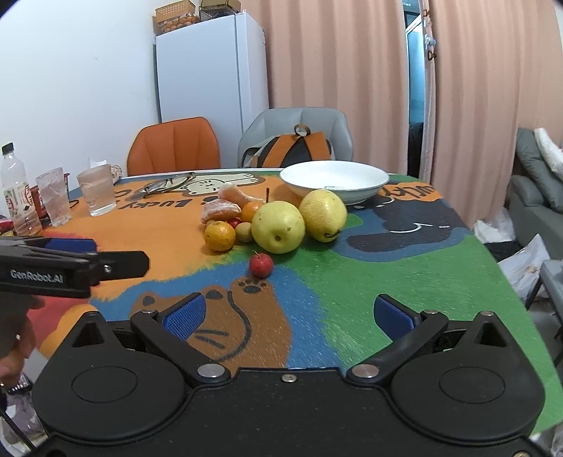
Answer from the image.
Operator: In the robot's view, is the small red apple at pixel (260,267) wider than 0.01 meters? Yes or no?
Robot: Yes.
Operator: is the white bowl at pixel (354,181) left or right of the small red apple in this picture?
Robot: Right.
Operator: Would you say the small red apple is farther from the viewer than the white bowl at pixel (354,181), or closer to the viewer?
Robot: Closer.
